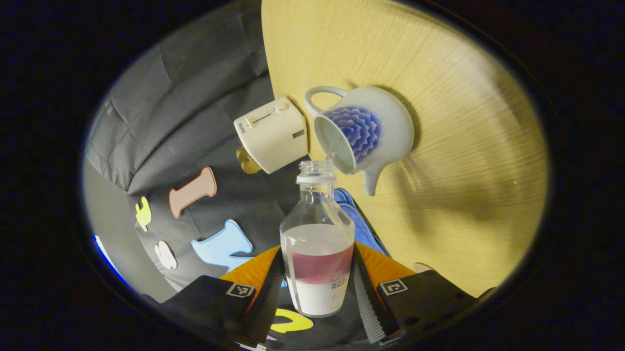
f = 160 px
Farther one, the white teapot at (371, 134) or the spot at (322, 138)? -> The spot at (322, 138).
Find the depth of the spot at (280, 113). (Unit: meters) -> Roughly 0.32 m.
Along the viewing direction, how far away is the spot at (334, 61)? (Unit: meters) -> Roughly 0.12 m.
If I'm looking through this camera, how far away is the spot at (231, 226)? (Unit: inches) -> Roughly 20 in.
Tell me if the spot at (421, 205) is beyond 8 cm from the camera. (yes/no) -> Yes.
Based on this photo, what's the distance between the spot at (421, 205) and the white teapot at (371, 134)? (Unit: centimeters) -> Roughly 14 cm.
